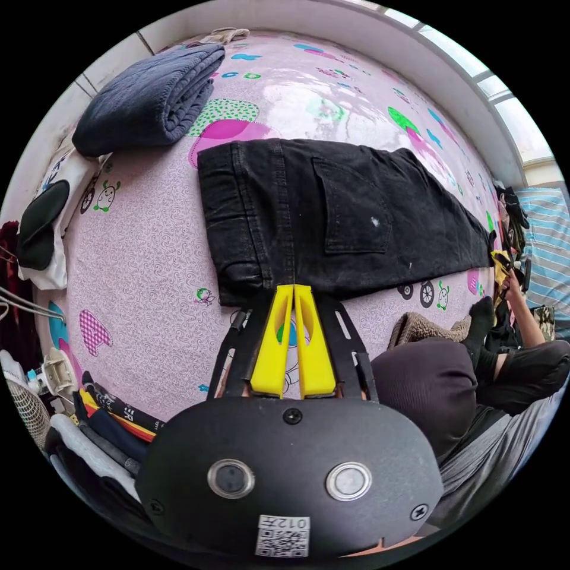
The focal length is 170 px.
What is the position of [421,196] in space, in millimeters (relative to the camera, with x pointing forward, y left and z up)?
(235, -270, 183)

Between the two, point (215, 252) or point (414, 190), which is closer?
point (215, 252)

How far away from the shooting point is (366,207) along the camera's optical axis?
206 mm

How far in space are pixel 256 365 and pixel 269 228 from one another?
156 millimetres

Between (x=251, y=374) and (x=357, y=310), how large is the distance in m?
0.199

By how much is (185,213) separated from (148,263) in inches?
3.25

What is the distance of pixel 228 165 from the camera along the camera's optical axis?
0.163 meters

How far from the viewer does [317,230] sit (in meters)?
0.191

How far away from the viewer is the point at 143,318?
175mm

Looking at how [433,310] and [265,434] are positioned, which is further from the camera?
[433,310]

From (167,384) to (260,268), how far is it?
0.714 feet

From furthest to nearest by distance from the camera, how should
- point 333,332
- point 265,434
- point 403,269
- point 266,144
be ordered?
point 403,269
point 266,144
point 333,332
point 265,434

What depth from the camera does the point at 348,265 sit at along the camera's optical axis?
0.667 feet

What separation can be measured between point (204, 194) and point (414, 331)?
0.359 metres

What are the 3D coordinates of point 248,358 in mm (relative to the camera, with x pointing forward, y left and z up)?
(71, 17, -32)

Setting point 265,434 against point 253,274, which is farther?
point 253,274

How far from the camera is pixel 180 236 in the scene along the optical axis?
18.1 cm

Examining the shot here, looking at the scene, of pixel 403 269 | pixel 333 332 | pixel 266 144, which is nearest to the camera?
pixel 333 332

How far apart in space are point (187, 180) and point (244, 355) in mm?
242

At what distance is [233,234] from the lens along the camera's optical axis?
0.583ft

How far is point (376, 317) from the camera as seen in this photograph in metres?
0.232

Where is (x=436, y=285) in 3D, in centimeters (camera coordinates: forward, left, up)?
(26.4, -31.3, 0.6)

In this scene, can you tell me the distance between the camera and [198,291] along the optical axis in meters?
0.190
